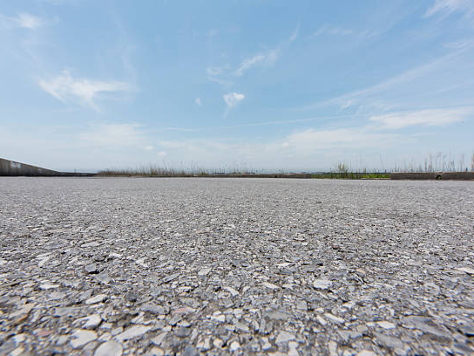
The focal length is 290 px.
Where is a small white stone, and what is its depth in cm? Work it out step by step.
Position in the image: (132, 332)
Opposite edges: (115, 338), (151, 326)
Apparent size = sqrt((151 - 115)**2 + (338 - 326)**2) = 38 px
Physical size ~ 1.7 cm
Distance from the camera = focal length * physical size / apparent size = 290 * 1.7 / 38 = 13.0 cm
